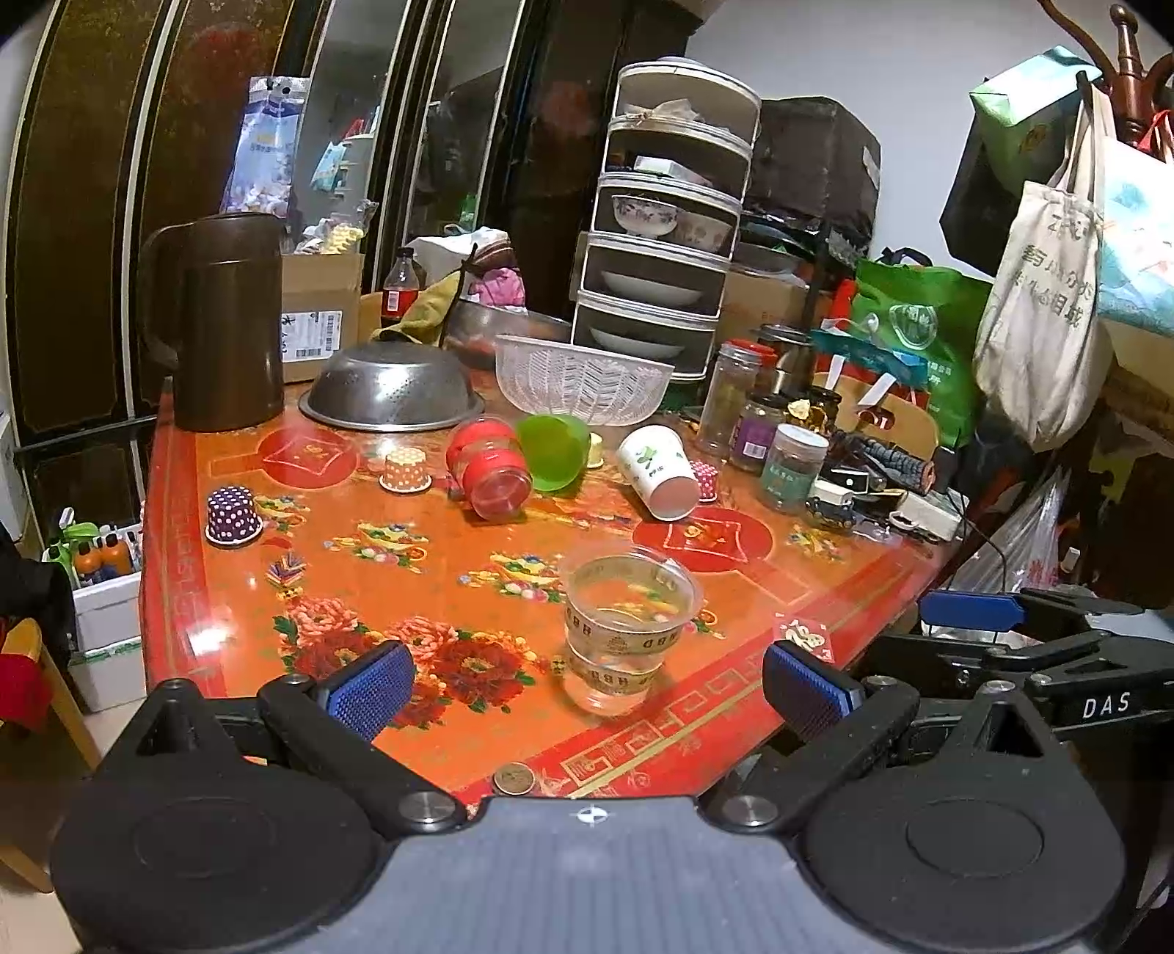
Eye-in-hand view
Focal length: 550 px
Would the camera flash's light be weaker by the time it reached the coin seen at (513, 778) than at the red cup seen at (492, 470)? No
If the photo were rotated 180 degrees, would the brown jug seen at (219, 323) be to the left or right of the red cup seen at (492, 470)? Right
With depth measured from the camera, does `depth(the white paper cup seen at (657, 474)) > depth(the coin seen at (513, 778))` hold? Yes
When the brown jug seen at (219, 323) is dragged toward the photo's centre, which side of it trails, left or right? Left
